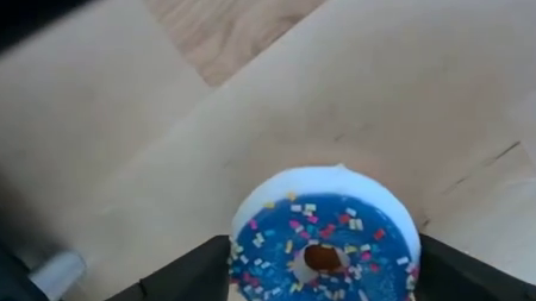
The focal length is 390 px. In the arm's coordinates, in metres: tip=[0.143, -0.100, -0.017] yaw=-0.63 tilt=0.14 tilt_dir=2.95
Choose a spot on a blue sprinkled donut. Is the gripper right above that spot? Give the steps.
Blue sprinkled donut: pixel (324, 265)
Spot straight below the gripper: (323, 255)
Error right in the image ≈ 0.001 m
Error up in the image ≈ 0.001 m
Image right, in the arm's axes = (cos(yaw), sin(yaw)) = (cos(-0.63), sin(-0.63)) = (0.808, -0.589)
Image up, in the arm's axes = (-sin(yaw), cos(yaw)) = (0.589, 0.808)
Move = error right × image right + error up × image up = 0.001 × (0.808, -0.589) + 0.001 × (0.589, 0.808) = (0.001, 0.000) m
Goal = tip + move = (0.143, -0.100) + (0.001, 0.000) = (0.144, -0.100) m
Length of the move = √(0.001² + 0.000²) = 0.001 m
Lined up (within 0.02 m)? 0.001 < 0.02, so yes
